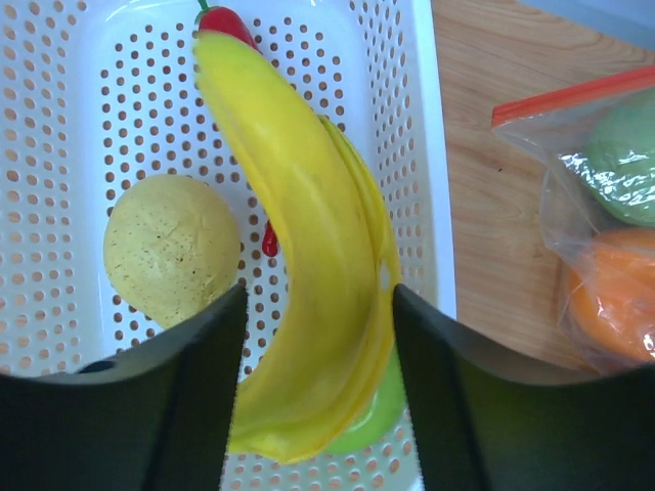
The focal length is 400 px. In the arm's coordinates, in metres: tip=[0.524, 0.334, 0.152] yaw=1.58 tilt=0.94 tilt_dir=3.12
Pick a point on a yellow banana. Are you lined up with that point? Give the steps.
Yellow banana: pixel (317, 375)
Where the gripper would land, going straight down: (319, 296)
Error right in the image ≈ -0.001 m
Error up in the image ≈ -0.032 m
Image right, in the arm's axes = (cos(yaw), sin(yaw)) = (cos(1.58), sin(1.58)) = (-0.009, 1.000)
Image up, in the arm's axes = (-sin(yaw), cos(yaw)) = (-1.000, -0.009)
Move = error right × image right + error up × image up = -0.001 × (-0.009, 1.000) + (-0.032) × (-1.000, -0.009) = (0.032, -0.001) m
New position = tip + move = (0.524, 0.334) + (0.032, -0.001) = (0.556, 0.333) m
Distance to move = √(0.032² + (-0.001)²) = 0.032 m
Lined up (within 0.02 m)? 0.032 ≥ 0.02, so no
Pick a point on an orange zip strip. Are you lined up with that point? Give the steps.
Orange zip strip: pixel (606, 86)
Where the gripper would land, going straight down: (319, 296)
Error right in the image ≈ 0.137 m
Error up in the image ≈ 0.097 m
Image right, in the arm's axes = (cos(yaw), sin(yaw)) = (cos(1.58), sin(1.58)) = (-0.009, 1.000)
Image up, in the arm's axes = (-sin(yaw), cos(yaw)) = (-1.000, -0.009)
Move = error right × image right + error up × image up = 0.137 × (-0.009, 1.000) + 0.097 × (-1.000, -0.009) = (-0.098, 0.136) m
New position = tip + move = (0.524, 0.334) + (-0.098, 0.136) = (0.426, 0.470) m
Distance to move = √((-0.098)² + 0.136²) = 0.168 m
Lined up (within 0.02 m)? 0.168 ≥ 0.02, so no
